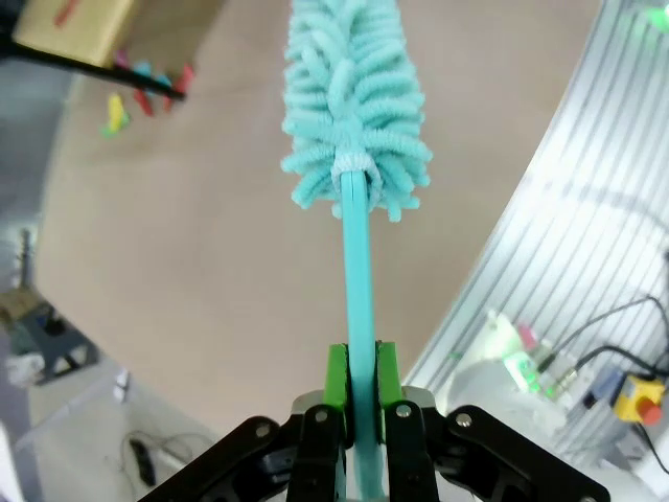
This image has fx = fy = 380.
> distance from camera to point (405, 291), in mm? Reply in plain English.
From where the picture was taken, point (405, 291) is about 419mm away.
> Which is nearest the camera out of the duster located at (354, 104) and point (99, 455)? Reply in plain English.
Weighing the duster located at (354, 104) against point (99, 455) for camera distance, the nearer is the duster located at (354, 104).
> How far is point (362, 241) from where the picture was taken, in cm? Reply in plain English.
In camera coordinates, point (362, 241) has a depth of 13.4cm.
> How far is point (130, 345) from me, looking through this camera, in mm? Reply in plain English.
From where the picture was taken, point (130, 345) is about 501mm away.
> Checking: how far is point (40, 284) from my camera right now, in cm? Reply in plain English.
Seen from the camera, point (40, 284) lies at a depth of 51.9cm.
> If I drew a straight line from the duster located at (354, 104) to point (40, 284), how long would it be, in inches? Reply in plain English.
The estimated distance from point (40, 284) to the duster located at (354, 104) is 26.1in.
